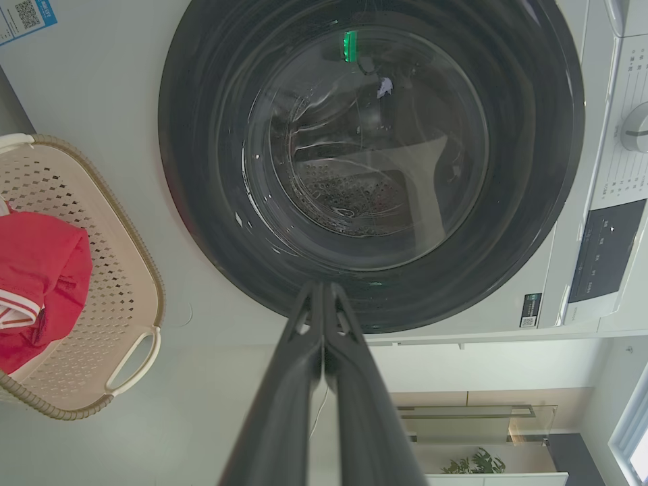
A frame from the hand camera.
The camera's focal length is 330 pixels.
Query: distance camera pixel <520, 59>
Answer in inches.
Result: 11.0 inches
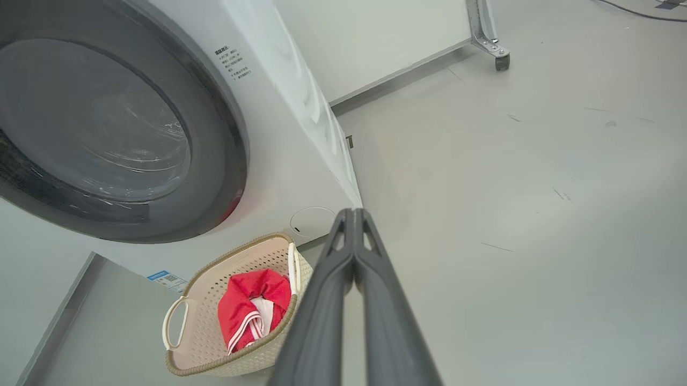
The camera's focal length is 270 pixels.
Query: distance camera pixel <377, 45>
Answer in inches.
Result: 35.3 inches
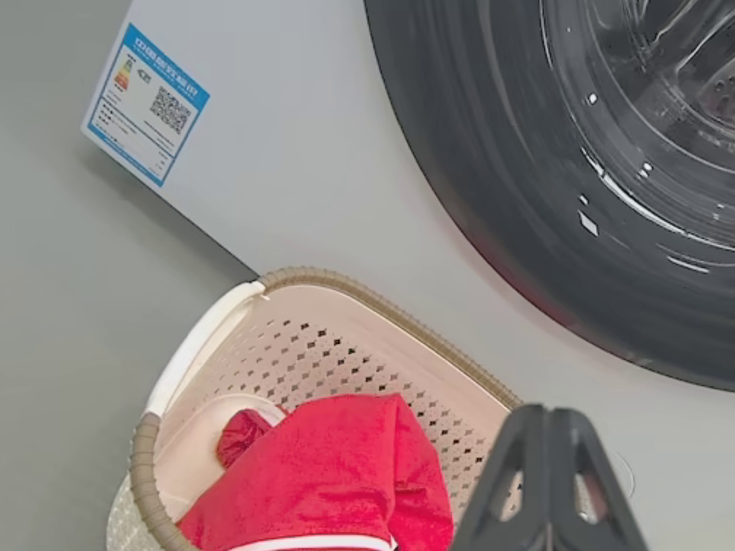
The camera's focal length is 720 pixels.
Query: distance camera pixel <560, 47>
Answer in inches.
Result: 16.3 inches
